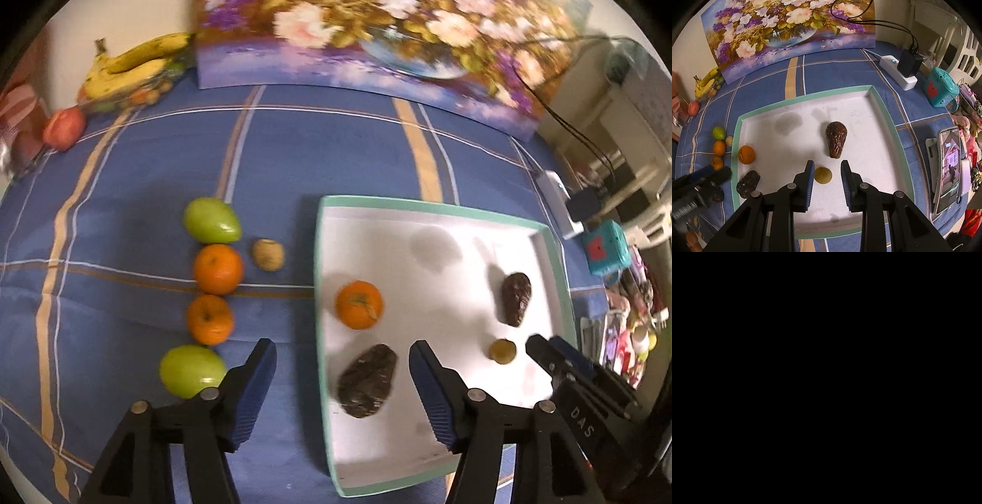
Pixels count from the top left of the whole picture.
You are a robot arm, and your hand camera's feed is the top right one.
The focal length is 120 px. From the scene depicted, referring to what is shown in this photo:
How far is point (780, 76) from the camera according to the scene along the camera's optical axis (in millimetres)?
280

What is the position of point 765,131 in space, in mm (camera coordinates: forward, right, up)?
(217, -123, 4)

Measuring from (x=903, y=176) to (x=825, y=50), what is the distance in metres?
0.400

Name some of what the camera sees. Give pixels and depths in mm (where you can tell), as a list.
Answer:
- flower painting [788, 29]
- power strip [896, 71]: 229 mm
- teal box [941, 87]
- phone [949, 170]
- small brown fruit [823, 175]: 155 mm

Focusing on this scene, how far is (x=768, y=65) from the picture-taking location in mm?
326

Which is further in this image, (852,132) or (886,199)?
(852,132)

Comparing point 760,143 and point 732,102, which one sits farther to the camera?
point 732,102

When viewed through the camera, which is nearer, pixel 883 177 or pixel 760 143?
pixel 883 177

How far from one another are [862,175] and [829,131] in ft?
0.277

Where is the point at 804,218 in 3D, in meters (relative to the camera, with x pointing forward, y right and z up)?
(0.149, -0.035, -0.133)

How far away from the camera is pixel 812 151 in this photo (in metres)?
0.193

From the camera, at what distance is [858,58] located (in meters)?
0.292

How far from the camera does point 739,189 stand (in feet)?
0.470

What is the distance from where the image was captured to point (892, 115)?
20.8cm

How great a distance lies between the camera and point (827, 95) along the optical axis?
0.216 meters

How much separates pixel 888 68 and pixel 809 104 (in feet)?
0.761

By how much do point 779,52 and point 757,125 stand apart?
0.257 metres

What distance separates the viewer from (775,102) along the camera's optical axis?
24.2 centimetres
